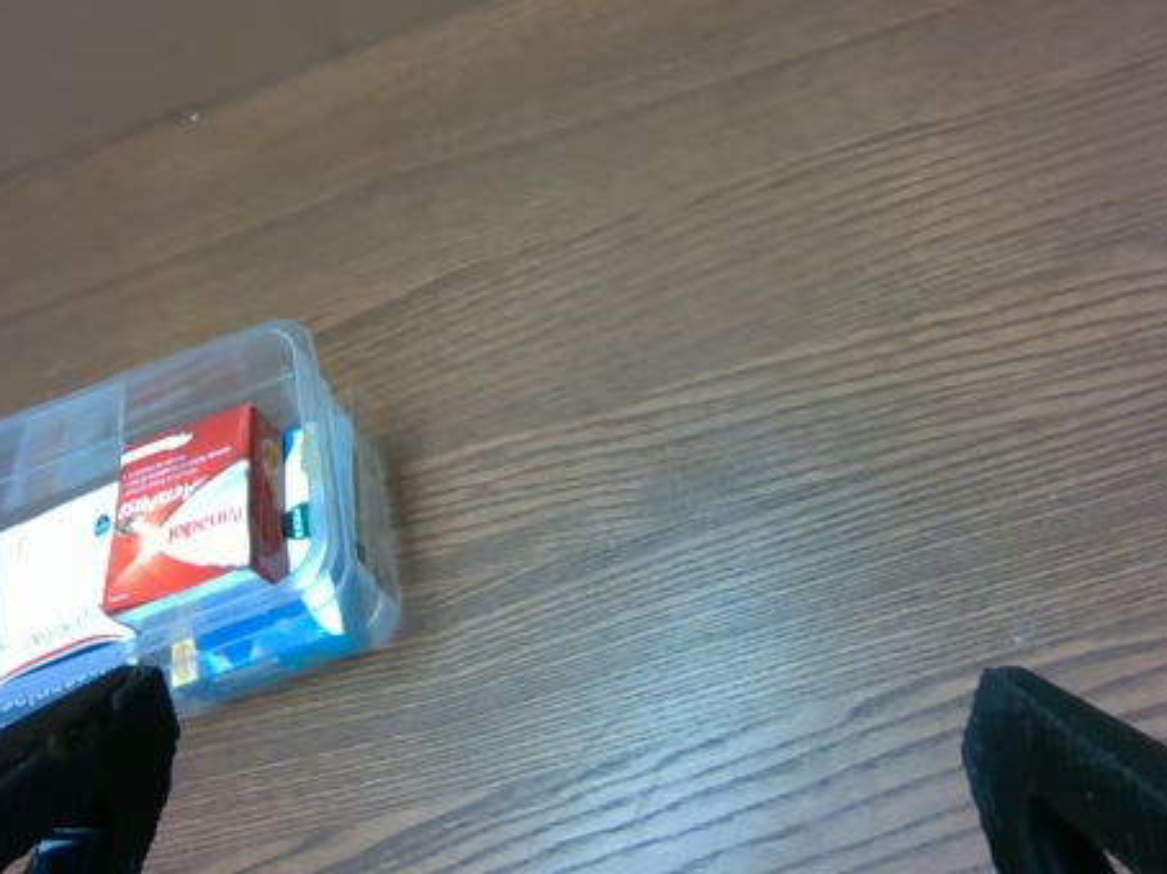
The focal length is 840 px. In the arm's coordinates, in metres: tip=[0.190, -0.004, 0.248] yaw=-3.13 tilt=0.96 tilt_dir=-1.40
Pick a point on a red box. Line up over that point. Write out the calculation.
Red box: pixel (201, 484)
Spot straight below the gripper: (710, 830)
Gap right in the image ≈ -0.208 m
Gap up in the image ≈ 0.135 m
Image right, in the arm's axes = (cos(yaw), sin(yaw)) = (cos(-3.13), sin(-3.13)) = (-1.000, -0.012)
Image up, in the arm's axes = (-sin(yaw), cos(yaw)) = (0.012, -1.000)
Move = gap right · image right + gap up · image up = -0.208 · (-1.000, -0.012) + 0.135 · (0.012, -1.000) = (0.210, -0.133) m
New position = tip + move = (0.190, -0.004) + (0.210, -0.133) = (0.400, -0.137) m
Length of the move = √(0.210² + (-0.133)²) = 0.249 m
Lined up before the move (within 0.02 m)? 0.249 ≥ 0.02, so no
